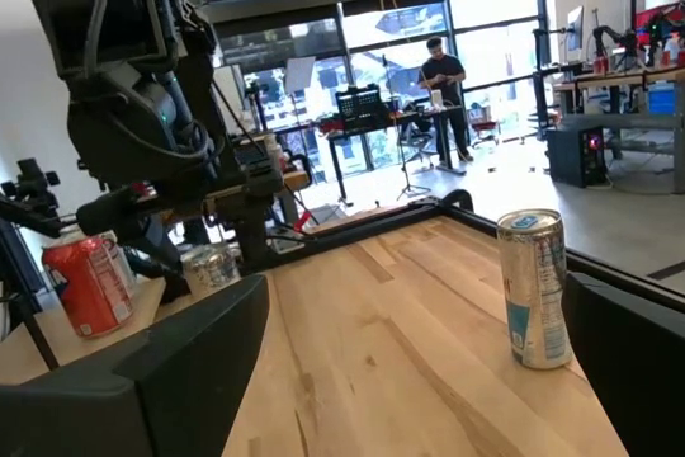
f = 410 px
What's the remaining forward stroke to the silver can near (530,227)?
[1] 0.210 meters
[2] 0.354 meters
[1] 0.210 meters
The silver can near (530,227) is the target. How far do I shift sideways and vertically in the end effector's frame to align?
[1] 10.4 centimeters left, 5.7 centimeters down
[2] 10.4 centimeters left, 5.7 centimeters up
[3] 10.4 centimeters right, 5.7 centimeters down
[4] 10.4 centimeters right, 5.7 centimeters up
[3] 10.4 centimeters right, 5.7 centimeters down
